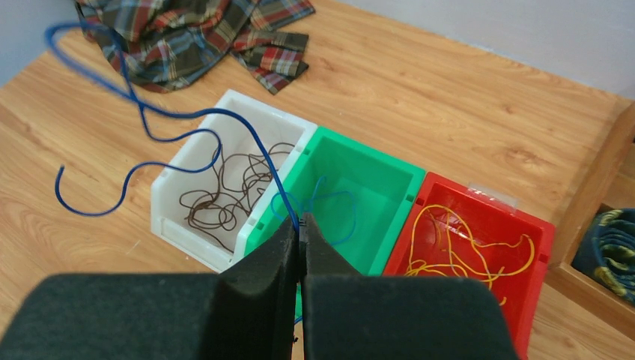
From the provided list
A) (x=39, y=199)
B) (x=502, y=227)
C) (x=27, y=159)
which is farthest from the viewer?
(x=27, y=159)

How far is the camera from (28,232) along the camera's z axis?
40.4 cm

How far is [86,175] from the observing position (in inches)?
17.10

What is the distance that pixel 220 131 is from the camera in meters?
0.38

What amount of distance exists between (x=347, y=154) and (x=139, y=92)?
1.161ft

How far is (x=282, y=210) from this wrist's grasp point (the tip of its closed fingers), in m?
0.17

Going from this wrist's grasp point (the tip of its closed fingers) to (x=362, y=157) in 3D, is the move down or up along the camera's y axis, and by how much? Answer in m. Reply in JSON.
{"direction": "up", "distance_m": 0.041}

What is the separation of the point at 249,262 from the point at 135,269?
1.159ft

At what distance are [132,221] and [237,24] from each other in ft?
1.08

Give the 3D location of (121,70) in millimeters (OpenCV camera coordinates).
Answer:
(-294, -164, 486)

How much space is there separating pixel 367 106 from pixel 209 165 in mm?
226

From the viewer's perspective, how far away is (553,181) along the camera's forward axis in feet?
1.25

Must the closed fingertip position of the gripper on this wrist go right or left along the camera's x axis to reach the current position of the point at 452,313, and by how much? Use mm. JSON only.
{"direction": "right", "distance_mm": 20}

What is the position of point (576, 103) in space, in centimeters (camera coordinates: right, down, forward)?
(35.0, -9.9, 42.6)

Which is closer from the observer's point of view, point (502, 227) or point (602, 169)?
point (502, 227)

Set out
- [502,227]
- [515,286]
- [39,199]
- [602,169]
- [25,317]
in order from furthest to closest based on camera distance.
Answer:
1. [39,199]
2. [602,169]
3. [502,227]
4. [515,286]
5. [25,317]

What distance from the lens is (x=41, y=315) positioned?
0.03m

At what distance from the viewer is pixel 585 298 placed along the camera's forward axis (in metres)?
0.30

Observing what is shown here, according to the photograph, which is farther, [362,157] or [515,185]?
[515,185]

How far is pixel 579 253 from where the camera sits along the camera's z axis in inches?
11.65

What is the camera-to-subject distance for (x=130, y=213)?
0.41 metres

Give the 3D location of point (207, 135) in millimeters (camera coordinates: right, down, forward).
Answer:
(-121, -48, 364)

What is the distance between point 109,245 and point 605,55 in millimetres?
656

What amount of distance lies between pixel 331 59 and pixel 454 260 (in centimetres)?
33.1

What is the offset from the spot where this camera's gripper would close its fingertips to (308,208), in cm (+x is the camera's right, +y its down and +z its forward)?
(-0.2, 1.6, 23.1)

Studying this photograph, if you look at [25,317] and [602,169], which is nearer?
[25,317]

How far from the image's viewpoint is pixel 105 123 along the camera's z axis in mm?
470
